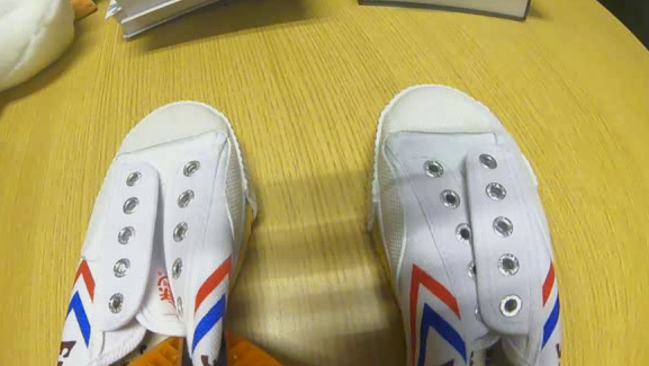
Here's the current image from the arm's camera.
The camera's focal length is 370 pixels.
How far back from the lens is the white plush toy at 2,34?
21.4cm.
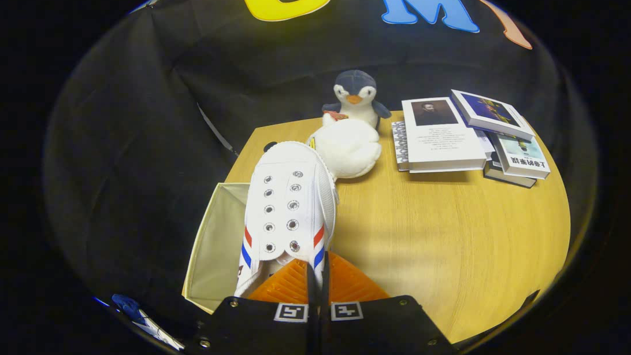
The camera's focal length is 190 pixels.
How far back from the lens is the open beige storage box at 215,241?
30.1cm.
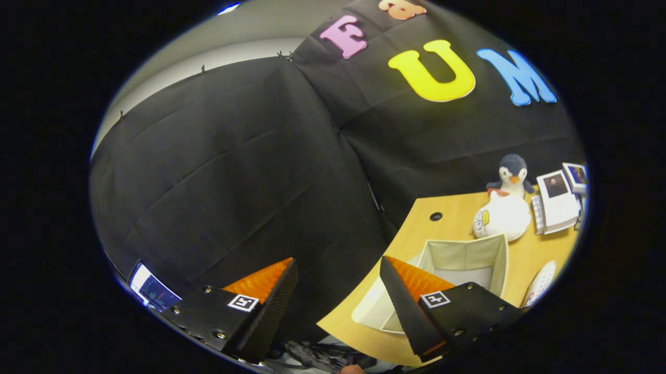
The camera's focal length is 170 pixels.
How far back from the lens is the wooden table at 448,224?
55.5cm.
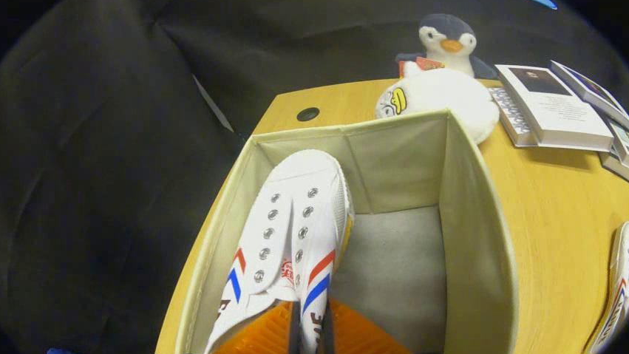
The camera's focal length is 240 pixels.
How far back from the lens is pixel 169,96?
67.8cm.
